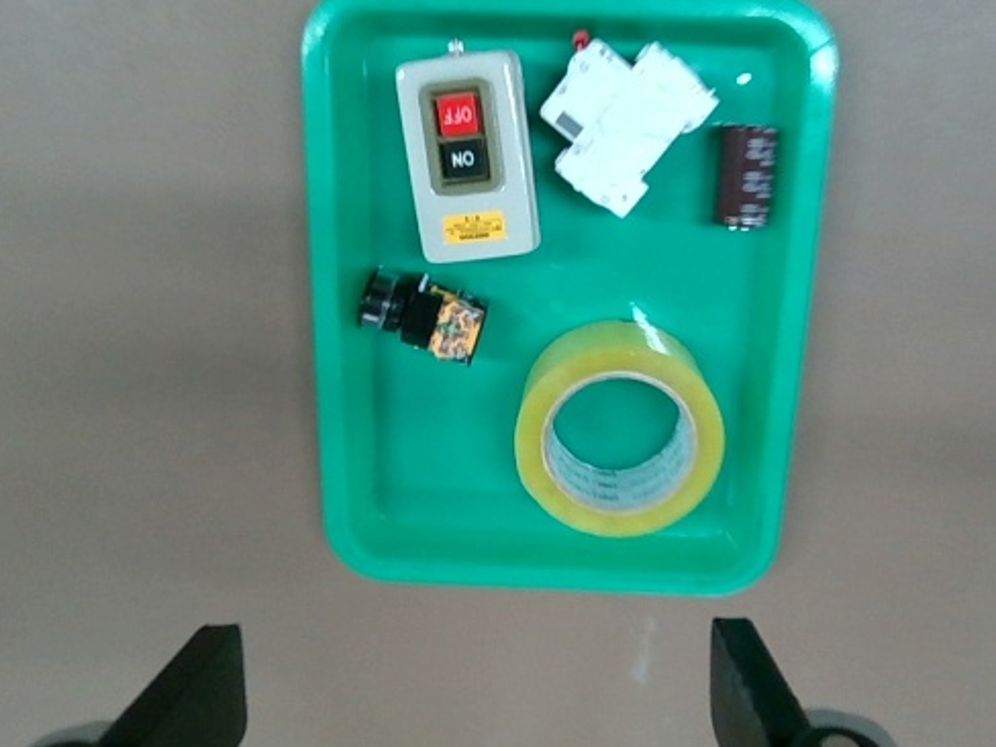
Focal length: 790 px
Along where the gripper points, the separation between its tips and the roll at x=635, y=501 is 0.268m.
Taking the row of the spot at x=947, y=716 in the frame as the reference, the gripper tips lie above it.
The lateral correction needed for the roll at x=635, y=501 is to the right.
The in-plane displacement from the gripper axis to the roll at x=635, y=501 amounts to 0.068m right and 0.052m down.
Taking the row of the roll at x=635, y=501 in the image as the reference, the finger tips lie below it.
